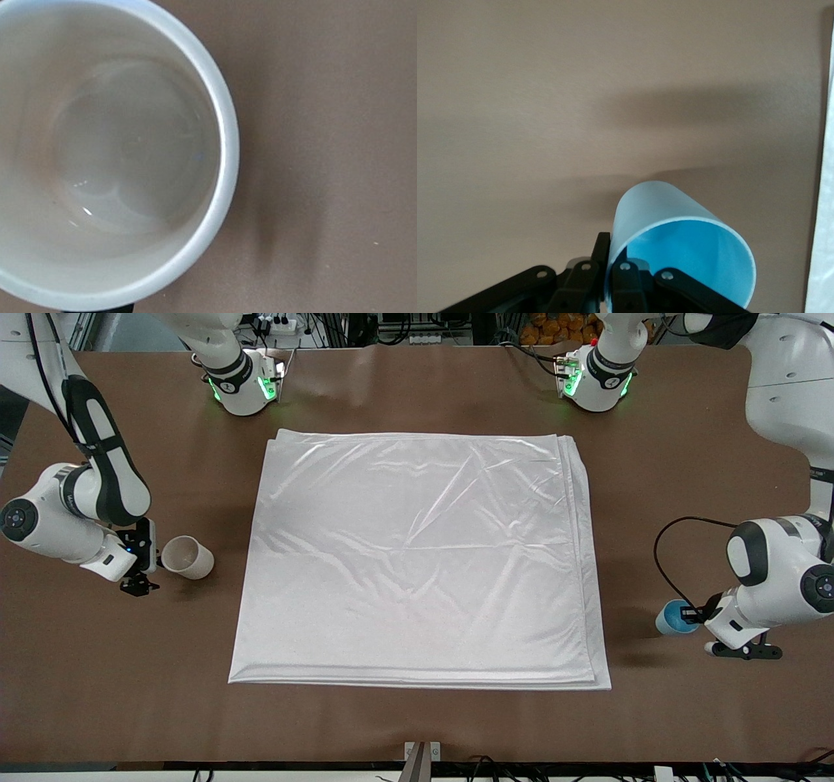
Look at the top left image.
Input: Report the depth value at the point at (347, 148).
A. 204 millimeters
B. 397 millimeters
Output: A
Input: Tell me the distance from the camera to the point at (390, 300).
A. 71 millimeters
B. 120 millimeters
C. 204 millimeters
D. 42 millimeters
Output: C
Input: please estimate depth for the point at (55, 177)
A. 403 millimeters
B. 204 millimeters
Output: B
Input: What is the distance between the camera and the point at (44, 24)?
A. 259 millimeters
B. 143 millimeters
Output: B
